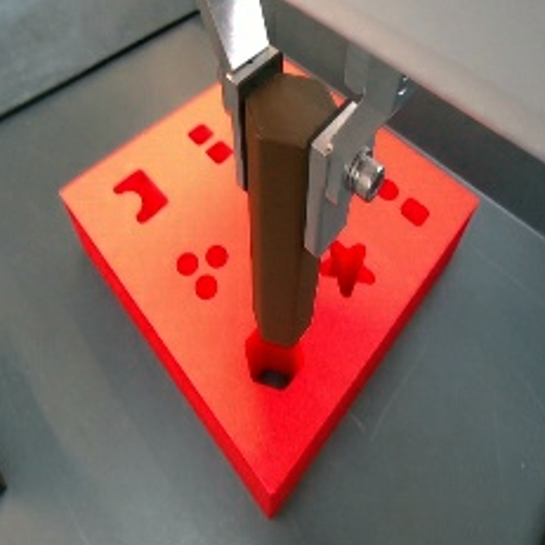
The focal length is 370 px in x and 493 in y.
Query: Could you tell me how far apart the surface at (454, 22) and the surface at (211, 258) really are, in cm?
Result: 20.8
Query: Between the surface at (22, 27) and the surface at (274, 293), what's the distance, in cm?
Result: 41.9
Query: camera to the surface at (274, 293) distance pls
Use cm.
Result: 16.8
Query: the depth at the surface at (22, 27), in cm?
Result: 40.1
